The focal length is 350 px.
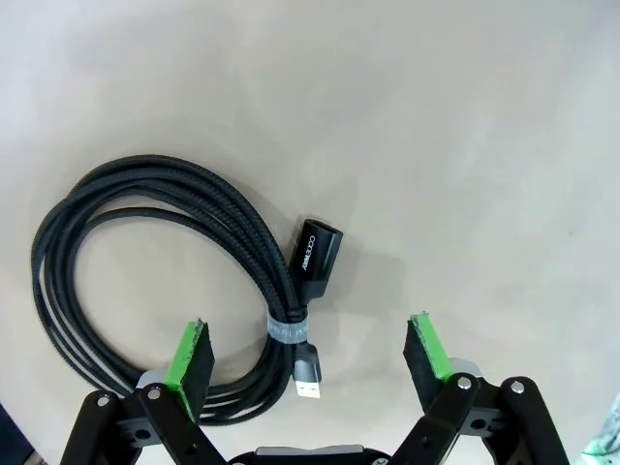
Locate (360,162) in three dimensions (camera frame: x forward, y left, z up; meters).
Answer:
(0.141, -0.021, 0.031)

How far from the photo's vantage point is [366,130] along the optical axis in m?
0.14

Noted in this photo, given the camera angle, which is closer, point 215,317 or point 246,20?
point 246,20

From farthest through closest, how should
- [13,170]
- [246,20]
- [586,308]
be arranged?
[586,308], [13,170], [246,20]

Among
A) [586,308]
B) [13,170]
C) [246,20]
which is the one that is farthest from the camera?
[586,308]

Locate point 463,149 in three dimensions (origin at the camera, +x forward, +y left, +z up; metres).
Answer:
(0.138, -0.066, 0.038)

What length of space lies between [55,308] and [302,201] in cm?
15.9

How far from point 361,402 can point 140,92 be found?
198mm

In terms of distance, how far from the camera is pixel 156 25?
4.77 inches

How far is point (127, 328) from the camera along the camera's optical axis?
0.572ft

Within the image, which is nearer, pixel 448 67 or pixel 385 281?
pixel 448 67

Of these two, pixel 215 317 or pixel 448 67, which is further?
pixel 215 317

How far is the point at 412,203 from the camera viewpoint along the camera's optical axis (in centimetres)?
14.7

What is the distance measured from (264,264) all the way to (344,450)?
8.3cm

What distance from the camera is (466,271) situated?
0.16 meters

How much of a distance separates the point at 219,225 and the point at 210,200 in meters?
0.01

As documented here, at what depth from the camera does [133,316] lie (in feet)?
0.56

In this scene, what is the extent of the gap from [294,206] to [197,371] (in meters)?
0.08

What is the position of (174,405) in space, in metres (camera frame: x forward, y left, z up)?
(0.087, 0.038, -0.047)

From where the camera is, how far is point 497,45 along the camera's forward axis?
4.74 inches

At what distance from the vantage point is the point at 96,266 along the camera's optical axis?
0.529 feet

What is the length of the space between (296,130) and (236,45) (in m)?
0.04

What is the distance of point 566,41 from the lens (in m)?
0.12
